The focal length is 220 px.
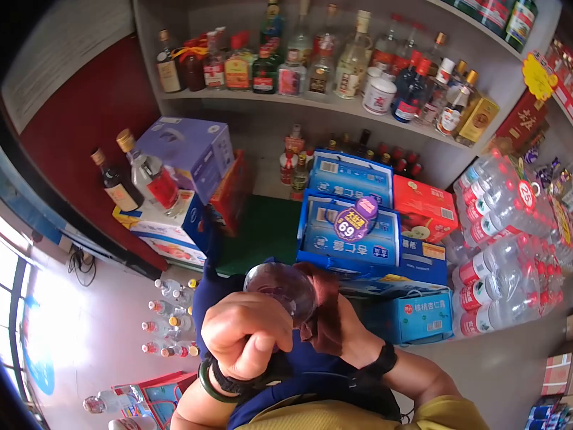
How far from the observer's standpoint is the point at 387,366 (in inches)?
9.90

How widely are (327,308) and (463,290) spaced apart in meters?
0.526

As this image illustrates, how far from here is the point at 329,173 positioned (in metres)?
0.571

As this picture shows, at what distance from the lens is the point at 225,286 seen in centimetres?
46.0

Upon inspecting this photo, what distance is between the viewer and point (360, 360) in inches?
10.69

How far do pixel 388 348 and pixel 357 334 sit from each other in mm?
64

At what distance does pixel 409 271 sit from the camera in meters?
0.523

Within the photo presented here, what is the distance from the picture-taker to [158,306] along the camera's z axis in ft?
2.026

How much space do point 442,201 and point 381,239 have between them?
0.236 meters

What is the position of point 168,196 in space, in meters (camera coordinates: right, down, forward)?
(-0.257, -0.041, 0.428)

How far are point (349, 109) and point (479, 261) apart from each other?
1.886 ft

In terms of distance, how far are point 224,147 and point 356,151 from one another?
545mm

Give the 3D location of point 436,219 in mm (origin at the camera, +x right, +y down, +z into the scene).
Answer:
(392, 8, 482)

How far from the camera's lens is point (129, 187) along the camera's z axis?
0.431 metres

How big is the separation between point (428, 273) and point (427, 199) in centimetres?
21.6

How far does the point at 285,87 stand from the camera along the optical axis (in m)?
0.482

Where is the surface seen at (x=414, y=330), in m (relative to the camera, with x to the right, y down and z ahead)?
(0.371, 0.341, 0.501)

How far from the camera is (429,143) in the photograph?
2.266 ft
